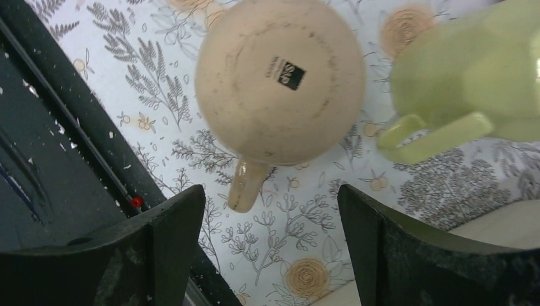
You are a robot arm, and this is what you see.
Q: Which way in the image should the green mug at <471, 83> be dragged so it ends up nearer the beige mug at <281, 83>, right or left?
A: left
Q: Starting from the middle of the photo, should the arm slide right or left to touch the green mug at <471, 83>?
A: right
